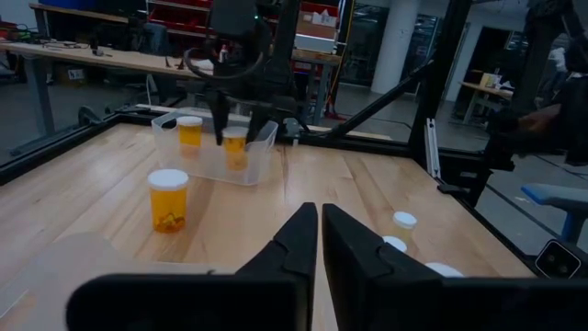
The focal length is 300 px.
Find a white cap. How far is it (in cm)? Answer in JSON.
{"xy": [168, 179], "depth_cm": 35.2}
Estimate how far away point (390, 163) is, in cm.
73.5
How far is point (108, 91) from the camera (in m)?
4.09
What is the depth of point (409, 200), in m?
0.55
